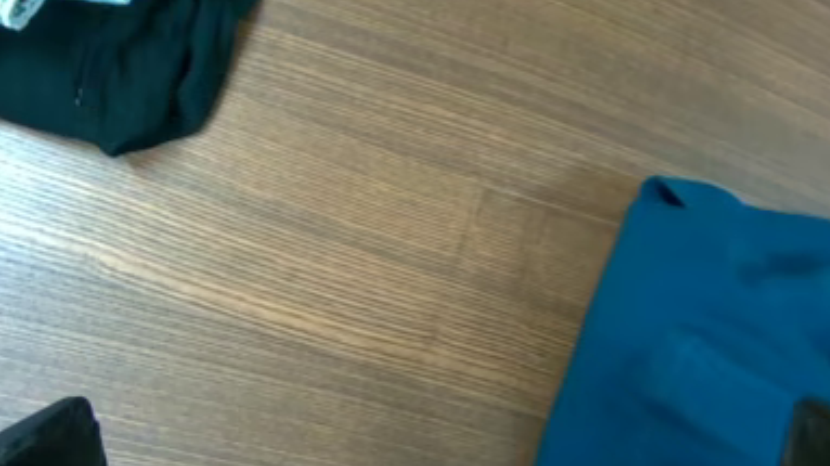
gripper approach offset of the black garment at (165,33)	229 mm.
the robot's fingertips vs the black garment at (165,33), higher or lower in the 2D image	Lower.
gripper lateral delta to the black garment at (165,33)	Left: 121 mm.
